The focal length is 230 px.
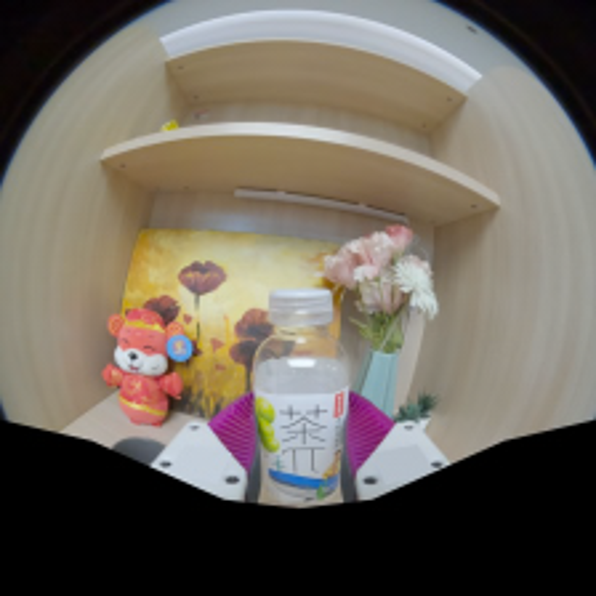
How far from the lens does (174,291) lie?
444mm

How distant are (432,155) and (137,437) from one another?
0.876 meters

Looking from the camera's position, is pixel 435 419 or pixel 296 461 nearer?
pixel 296 461

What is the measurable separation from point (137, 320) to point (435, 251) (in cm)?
68.6

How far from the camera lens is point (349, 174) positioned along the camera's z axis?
0.347m

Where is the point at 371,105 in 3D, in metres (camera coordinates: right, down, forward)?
(0.197, -0.522, 0.440)

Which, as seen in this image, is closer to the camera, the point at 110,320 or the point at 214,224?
the point at 110,320

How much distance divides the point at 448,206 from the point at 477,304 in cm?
20.1

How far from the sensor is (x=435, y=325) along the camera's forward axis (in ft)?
1.606

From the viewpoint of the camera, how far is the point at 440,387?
0.419m

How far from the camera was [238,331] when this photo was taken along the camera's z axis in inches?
17.27

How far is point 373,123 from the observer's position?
492 mm

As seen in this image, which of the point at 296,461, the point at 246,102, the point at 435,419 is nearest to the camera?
the point at 296,461

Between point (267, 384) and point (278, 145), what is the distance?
30.9cm

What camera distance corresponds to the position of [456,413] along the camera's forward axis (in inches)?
13.25

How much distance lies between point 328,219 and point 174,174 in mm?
359

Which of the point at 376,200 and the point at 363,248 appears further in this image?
the point at 376,200

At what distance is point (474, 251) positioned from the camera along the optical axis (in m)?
0.359

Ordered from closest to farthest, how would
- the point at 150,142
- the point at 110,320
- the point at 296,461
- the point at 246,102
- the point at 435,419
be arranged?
the point at 296,461 < the point at 150,142 < the point at 110,320 < the point at 435,419 < the point at 246,102

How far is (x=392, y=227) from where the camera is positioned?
34.0 centimetres

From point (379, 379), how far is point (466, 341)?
0.198m

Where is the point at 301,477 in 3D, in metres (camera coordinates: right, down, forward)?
(0.002, 0.106, 0.106)

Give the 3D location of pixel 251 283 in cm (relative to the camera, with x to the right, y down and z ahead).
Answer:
(-9.4, -2.7, 45.6)
